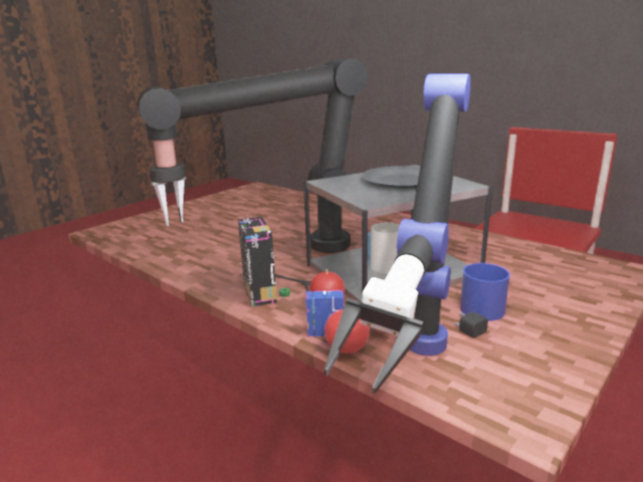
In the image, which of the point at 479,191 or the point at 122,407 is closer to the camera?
the point at 479,191

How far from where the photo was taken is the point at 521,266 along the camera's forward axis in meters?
1.244

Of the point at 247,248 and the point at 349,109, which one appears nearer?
the point at 247,248

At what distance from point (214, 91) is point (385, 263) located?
56.5 cm

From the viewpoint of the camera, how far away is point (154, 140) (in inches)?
43.97

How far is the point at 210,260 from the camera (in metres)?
1.334

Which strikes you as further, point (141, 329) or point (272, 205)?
point (141, 329)

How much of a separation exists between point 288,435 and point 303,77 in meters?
1.143

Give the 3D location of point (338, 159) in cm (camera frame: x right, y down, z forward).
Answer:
(4.3, -21.5, 129.4)

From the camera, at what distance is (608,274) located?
118.8 cm

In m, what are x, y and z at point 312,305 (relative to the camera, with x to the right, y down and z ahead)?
(-0.017, 0.124, 0.940)

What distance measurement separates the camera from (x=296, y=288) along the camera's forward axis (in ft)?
3.813

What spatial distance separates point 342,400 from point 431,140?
127.7cm

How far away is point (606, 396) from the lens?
179.1cm

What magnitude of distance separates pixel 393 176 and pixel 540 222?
4.104 ft

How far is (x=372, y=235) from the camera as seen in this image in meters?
1.181

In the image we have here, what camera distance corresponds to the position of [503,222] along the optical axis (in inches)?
86.38
